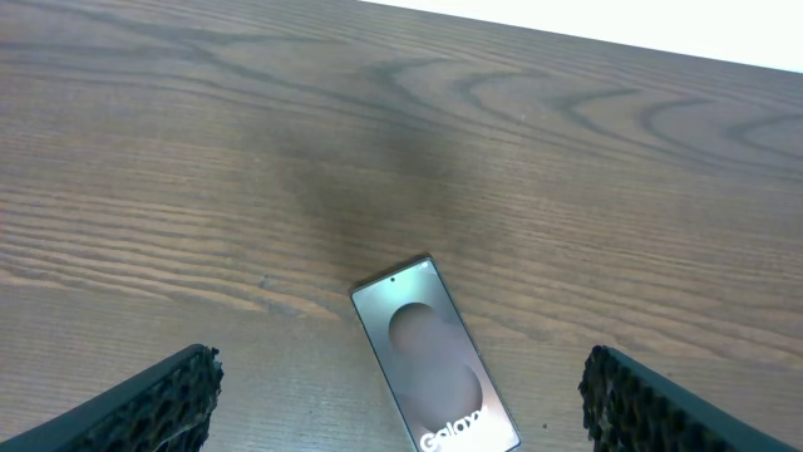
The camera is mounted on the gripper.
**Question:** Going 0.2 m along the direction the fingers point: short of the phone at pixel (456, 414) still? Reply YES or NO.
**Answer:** NO.

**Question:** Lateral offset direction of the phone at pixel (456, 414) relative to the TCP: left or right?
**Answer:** Going by the photo, right.

